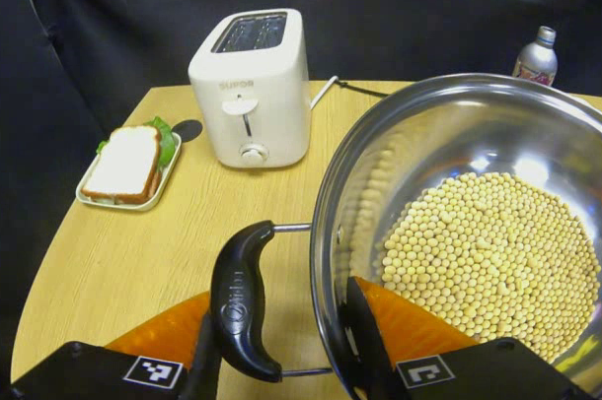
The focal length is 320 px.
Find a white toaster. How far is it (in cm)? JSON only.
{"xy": [246, 71], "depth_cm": 29.0}
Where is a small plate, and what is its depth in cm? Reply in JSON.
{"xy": [101, 204], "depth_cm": 33.8}
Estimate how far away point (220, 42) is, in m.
0.344
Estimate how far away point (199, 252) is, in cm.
30.6
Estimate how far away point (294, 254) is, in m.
0.300
